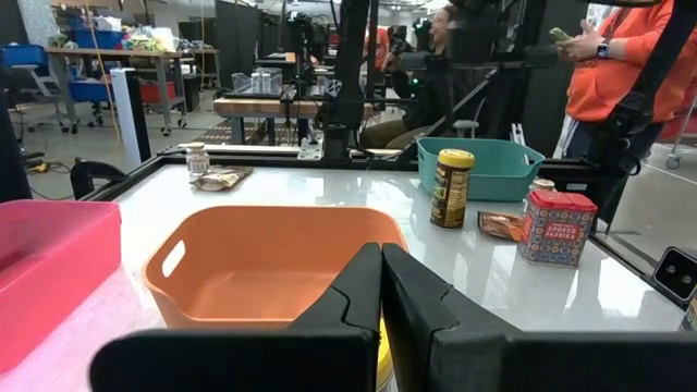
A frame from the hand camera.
Camera frame vertical offset sign from the gripper's centerline for the orange bin located at column 261, row 261: down
the orange bin located at column 261, row 261 depth along approach from the fingertips: 23.7 cm
